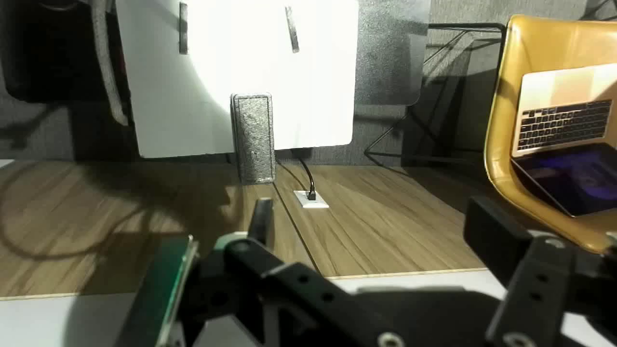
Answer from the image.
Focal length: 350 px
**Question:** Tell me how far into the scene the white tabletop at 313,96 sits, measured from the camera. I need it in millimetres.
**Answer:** Somewhere near 490 millimetres.

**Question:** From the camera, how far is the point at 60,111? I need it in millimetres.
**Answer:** It's about 1254 millimetres away.

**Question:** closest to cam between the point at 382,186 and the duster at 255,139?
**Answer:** The duster at 255,139 is closest.

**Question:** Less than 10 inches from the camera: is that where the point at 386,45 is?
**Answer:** Nope

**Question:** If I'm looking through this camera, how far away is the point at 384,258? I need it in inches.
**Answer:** Estimated at 32.6 inches.

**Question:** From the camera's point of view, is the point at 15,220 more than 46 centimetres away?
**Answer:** Yep

